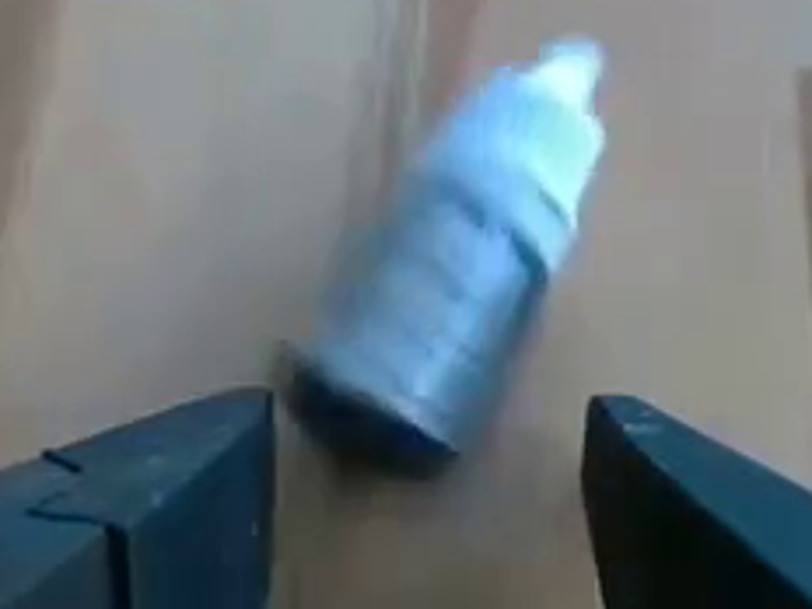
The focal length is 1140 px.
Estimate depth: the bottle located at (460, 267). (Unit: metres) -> The bottle located at (460, 267) sits about 0.109 metres away.
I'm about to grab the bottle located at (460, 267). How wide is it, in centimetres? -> 1.8 centimetres or so.
